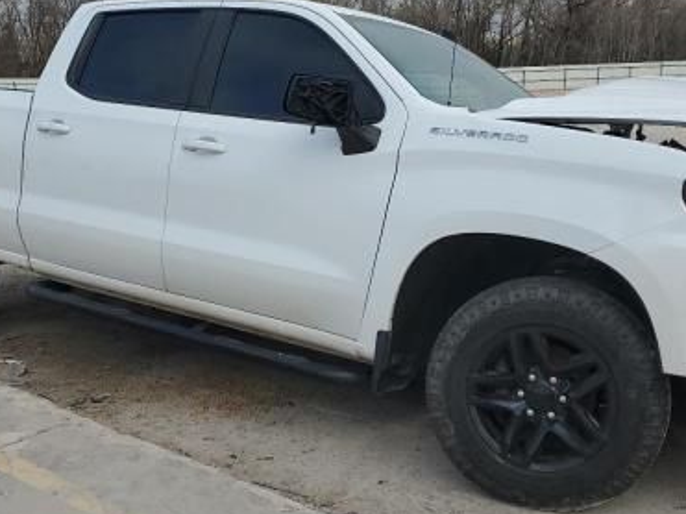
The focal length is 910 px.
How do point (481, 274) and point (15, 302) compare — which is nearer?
point (481, 274)

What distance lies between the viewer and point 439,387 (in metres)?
3.58

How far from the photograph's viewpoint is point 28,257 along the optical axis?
16.2 feet

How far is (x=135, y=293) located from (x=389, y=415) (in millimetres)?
1401

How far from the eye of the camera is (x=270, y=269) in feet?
12.8

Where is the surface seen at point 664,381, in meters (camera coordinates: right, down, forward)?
(1.14, 0.44, 3.25)

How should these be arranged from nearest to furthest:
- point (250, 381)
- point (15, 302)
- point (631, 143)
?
point (631, 143) < point (250, 381) < point (15, 302)

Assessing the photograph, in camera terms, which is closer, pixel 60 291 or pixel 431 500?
pixel 431 500

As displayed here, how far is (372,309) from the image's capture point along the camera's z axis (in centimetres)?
370

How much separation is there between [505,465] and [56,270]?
2645 mm

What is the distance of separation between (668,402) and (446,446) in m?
0.86

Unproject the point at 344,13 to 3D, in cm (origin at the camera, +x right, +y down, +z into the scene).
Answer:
(1, -112, 415)

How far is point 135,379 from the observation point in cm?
497

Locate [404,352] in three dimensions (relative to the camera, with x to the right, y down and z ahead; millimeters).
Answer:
(257, 401, 3839)

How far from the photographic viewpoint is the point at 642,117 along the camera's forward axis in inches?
126

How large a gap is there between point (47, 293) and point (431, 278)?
2366 mm

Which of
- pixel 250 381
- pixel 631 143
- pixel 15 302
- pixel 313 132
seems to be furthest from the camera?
pixel 15 302

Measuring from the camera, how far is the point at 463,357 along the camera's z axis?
138 inches

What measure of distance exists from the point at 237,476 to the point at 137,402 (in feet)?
3.37

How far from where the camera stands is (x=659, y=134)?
4.61 m

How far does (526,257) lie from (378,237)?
0.64 metres

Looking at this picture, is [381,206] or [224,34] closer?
[381,206]

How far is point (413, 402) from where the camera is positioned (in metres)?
4.74
